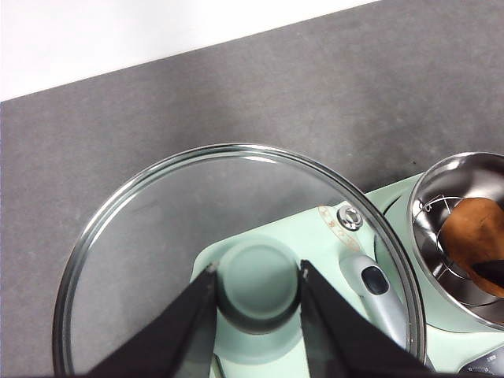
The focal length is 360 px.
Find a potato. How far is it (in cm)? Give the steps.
Location: (476, 237)
Edges: (472, 198), (472, 279)
Size in the image = 279 - 198 = 81 px
Actual size ≈ 8.2 cm
Distance from the camera = focal length · actual size / size in the image = 360 · 8.2 / 81 = 36.4 cm
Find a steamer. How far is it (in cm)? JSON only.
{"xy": [440, 196], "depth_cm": 37.4}
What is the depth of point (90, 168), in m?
0.46
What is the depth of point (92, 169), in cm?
46.1
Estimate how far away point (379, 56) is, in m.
0.56
